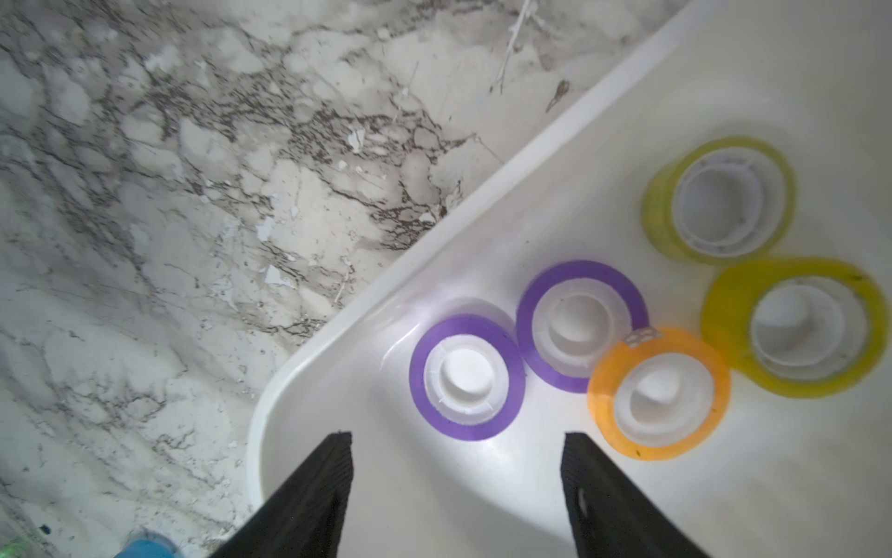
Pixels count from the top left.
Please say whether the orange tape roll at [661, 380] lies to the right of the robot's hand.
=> yes
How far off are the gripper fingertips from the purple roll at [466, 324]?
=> 56 mm
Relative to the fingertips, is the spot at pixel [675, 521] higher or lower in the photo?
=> lower
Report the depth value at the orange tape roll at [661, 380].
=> 130 mm
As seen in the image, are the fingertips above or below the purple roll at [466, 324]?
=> below
